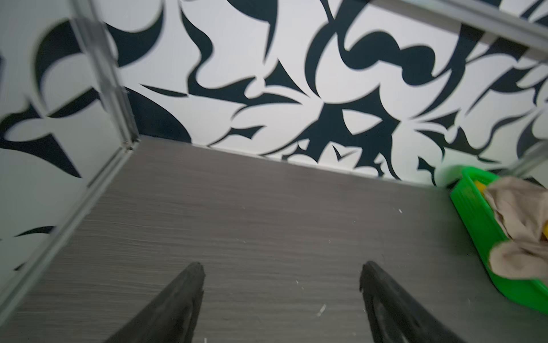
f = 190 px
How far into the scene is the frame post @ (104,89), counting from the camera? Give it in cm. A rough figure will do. About 41 cm.
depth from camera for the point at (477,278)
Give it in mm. It's about 453 mm away.
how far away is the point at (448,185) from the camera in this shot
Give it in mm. The camera is 704 mm from the point at (448,185).
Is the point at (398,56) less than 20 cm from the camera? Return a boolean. False
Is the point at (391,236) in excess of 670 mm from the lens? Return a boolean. False
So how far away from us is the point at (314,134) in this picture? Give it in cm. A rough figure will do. Approximately 55 cm.
